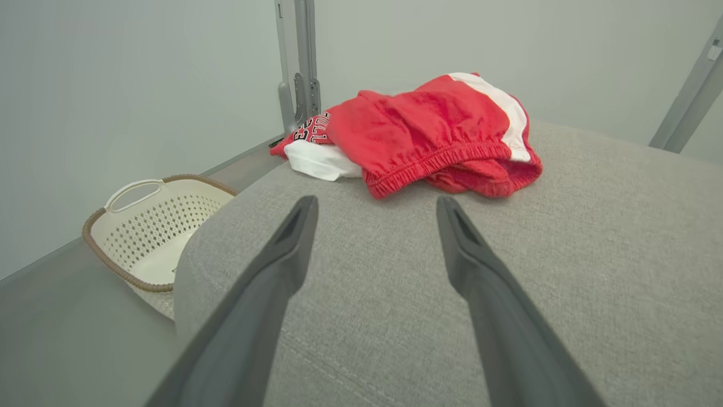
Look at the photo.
How much depth separates the garment @ (x=428, y=132) from the point at (x=605, y=123)? Roughly is fine.
400 mm.

Is distance camera to the point at (x=343, y=251) smaller than 500 mm?
Yep.

Which one is closer to the lens, the point at (x=630, y=146) or the point at (x=96, y=199), in this image?
The point at (x=630, y=146).

Where along the depth axis is the point at (x=85, y=6), counting from the camera? Roughly is fine.
452 mm.

Tell me the distance between the camera and the point at (x=478, y=170). Roughly is fine.
260 mm.

Tell me the distance from the viewpoint to the point at (x=513, y=79). Roughly is fine.
715 mm.

